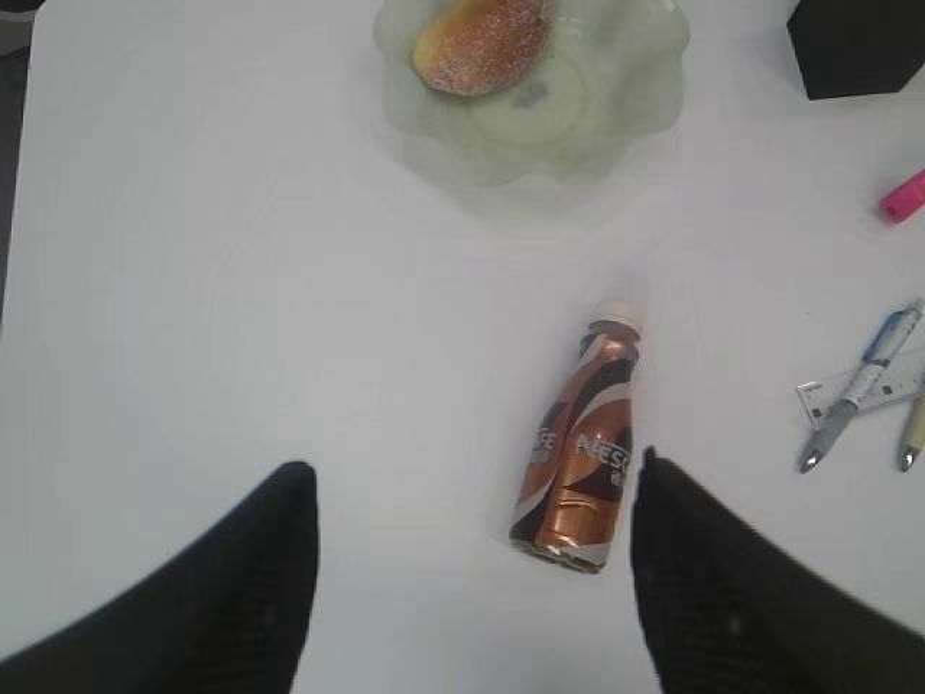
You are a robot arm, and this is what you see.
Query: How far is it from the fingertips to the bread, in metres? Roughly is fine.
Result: about 0.43 m
